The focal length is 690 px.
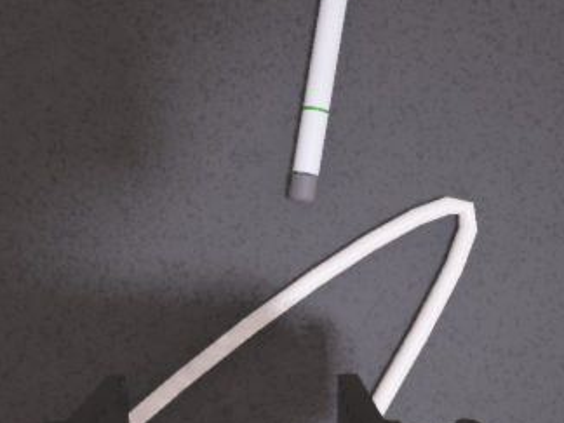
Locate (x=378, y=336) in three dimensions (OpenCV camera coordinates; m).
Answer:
(0.029, 0.038, 0.211)

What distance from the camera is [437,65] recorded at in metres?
0.216

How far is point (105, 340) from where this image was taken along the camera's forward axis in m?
0.207

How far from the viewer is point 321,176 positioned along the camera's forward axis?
212 mm

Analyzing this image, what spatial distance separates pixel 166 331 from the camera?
0.208 meters

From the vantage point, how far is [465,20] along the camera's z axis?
0.217m

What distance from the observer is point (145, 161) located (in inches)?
8.25

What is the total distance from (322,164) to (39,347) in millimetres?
102

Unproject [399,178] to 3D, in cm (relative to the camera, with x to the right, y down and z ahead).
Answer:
(3.6, -1.0, 21.4)

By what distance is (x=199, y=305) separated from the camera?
0.209 m

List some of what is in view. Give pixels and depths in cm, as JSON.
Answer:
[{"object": "pen", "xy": [321, 75], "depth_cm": 20.6}]

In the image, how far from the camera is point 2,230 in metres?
0.206

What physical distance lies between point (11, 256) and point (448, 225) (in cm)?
13.3
